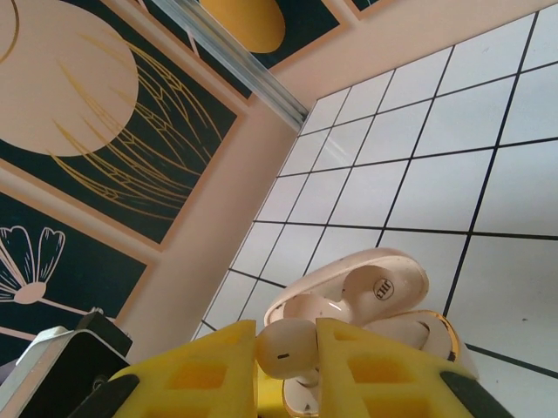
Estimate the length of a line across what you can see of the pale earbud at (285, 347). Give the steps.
Physical span ~ 1.4 cm
Opposite edges: (283, 319), (289, 378)
Apparent span = sqrt((289 - 283)**2 + (378 - 319)**2) = 59 px
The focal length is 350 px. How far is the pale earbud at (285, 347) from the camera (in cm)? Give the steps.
Depth = focal length * physical span / apparent span = 350 * 1.4 / 59 = 8.3 cm
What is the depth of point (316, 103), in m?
0.731
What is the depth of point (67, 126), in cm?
55.7
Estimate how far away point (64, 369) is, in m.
0.109
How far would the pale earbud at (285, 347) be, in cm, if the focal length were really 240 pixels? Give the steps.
Depth = focal length * physical span / apparent span = 240 * 1.4 / 59 = 5.7 cm
